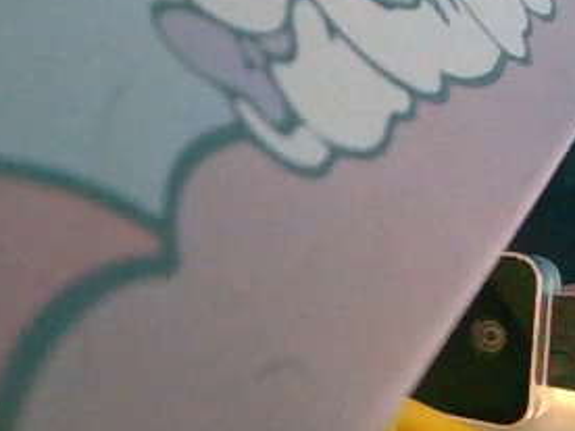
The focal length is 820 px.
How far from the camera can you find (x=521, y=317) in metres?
0.201

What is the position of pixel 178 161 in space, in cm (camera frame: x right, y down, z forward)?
(-0.9, -0.5, 6.7)

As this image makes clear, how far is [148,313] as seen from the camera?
6.1cm

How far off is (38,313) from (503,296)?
16.5 centimetres

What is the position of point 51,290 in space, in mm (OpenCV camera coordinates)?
(-16, 5, 57)

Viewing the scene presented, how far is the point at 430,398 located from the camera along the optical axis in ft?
0.690

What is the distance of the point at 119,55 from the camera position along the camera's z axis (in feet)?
0.221

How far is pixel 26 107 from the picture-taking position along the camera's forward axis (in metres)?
0.060

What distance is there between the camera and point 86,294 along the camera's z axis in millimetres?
58

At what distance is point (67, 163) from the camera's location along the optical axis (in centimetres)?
6.1

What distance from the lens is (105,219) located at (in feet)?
0.201

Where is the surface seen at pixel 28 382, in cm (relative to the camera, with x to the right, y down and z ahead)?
(-1.7, 1.1, 5.4)

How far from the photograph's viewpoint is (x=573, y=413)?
0.196 meters
